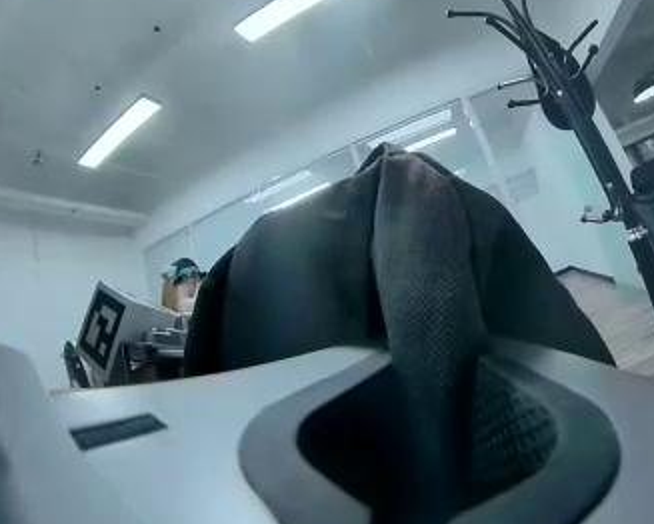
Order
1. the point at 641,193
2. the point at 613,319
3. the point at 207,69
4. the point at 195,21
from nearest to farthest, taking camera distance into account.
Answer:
the point at 641,193, the point at 613,319, the point at 195,21, the point at 207,69

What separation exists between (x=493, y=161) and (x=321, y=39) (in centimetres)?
188.4

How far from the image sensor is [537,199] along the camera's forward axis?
2067mm

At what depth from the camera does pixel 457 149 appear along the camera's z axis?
2.189m

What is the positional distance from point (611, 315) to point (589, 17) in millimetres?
2530

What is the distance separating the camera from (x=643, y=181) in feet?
3.501

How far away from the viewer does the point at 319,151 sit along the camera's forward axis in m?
2.836

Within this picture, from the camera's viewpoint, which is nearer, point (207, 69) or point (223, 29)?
point (223, 29)

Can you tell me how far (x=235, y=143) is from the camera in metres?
3.453

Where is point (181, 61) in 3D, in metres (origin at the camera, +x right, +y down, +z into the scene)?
(-1.546, -1.773, 2.586)

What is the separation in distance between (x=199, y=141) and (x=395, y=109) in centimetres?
236.1

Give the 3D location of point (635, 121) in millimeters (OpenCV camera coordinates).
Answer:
(4853, -2097, 2789)

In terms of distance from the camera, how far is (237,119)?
3.199 meters

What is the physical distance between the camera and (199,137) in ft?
11.294

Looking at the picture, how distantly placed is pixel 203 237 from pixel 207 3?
2413mm

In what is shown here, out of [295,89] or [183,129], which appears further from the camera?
[183,129]

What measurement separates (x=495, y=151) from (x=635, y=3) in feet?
5.087

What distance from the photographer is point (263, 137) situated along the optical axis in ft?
10.463

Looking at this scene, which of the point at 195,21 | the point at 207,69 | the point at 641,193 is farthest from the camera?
the point at 207,69

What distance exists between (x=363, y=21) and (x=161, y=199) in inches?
134.34

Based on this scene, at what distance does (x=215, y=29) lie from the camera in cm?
229.8

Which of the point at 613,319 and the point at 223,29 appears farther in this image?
the point at 223,29

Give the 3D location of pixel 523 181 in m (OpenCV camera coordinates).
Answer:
(1.586, -0.625, 2.061)
